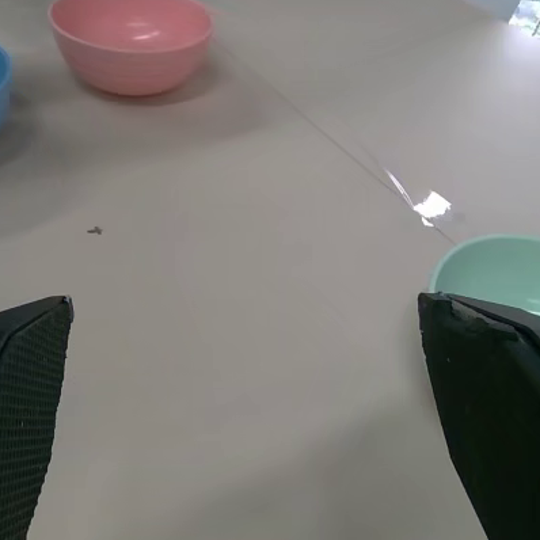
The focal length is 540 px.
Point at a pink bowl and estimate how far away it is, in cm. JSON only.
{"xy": [130, 37], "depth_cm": 48.2}
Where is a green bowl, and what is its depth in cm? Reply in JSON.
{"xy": [536, 301], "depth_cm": 29.3}
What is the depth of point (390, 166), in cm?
41.8
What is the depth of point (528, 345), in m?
0.072
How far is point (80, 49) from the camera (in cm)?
39.0
